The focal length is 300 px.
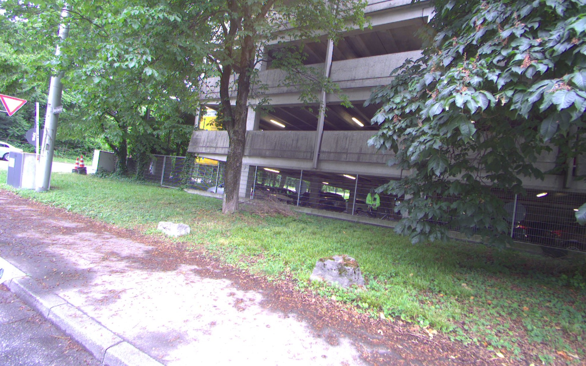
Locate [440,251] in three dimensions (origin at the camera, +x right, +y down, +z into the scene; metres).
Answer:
(3.26, 1.30, 6.70)

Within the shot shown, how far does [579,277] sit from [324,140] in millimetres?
8774

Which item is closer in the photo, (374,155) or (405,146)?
(405,146)

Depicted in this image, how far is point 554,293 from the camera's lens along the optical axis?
461 cm

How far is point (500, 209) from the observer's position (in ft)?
15.8

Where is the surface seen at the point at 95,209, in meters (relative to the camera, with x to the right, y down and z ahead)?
(-5.51, 0.49, 8.38)

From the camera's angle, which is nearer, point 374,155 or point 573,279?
point 573,279

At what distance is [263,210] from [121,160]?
13918 mm

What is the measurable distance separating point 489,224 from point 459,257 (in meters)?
2.61

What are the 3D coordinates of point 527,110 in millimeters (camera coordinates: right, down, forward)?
(1877, -625, 2424)

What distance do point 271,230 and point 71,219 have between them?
469cm

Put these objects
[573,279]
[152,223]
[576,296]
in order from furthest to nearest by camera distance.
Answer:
[152,223], [573,279], [576,296]

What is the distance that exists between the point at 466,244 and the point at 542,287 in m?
4.21

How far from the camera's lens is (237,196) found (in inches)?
352

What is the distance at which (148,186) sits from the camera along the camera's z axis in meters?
17.2

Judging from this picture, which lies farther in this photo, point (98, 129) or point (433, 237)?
point (98, 129)

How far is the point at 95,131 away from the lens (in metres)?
14.3

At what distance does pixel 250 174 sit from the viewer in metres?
14.8

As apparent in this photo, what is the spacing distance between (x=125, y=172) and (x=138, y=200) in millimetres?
11018

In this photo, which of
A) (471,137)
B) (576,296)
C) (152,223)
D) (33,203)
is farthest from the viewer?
(33,203)

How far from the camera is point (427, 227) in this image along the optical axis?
483 centimetres

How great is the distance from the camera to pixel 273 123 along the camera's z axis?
19.5m

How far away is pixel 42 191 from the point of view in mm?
9974
